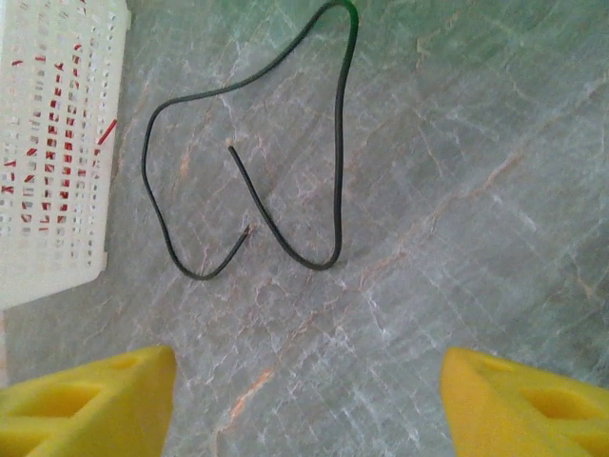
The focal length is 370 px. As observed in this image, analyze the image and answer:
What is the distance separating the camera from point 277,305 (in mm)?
220

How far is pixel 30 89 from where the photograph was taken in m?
0.290

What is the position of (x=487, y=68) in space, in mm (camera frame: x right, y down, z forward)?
(74, -65, 152)

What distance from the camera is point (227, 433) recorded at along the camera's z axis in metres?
0.243

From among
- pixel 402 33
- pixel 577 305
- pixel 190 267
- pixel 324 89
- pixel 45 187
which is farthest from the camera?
pixel 45 187

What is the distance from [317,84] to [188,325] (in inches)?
7.53

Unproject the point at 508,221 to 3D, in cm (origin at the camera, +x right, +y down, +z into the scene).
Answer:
(7.8, -0.2, 14.5)

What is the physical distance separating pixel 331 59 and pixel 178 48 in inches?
6.46

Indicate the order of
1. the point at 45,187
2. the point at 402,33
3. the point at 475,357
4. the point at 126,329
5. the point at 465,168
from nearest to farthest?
the point at 475,357, the point at 465,168, the point at 402,33, the point at 45,187, the point at 126,329

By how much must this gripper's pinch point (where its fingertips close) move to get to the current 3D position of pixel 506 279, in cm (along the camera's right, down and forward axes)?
(7.7, -1.4, 5.1)

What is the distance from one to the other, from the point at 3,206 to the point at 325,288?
26.7 cm

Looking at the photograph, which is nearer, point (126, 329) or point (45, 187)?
point (45, 187)

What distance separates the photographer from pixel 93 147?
347 millimetres

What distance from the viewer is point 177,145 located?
29.7 centimetres

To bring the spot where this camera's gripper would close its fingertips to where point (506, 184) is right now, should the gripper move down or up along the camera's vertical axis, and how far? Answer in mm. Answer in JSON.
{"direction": "up", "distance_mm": 51}

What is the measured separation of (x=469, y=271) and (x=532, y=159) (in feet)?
0.163

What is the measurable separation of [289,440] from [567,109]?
0.209 metres

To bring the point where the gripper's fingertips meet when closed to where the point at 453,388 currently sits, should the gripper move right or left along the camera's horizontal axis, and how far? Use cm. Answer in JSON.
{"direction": "right", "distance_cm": 3.4}

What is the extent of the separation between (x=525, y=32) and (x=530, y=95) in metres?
0.025

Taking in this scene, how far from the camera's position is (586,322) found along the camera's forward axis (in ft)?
0.419

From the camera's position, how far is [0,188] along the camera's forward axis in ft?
0.926

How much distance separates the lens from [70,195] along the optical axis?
0.333m

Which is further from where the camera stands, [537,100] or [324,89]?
[324,89]

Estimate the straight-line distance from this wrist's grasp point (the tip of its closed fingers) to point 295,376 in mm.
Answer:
126

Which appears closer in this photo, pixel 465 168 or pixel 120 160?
pixel 465 168

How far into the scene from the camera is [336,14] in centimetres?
20.2

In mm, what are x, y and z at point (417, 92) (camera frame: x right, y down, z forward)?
(50, -61, 171)
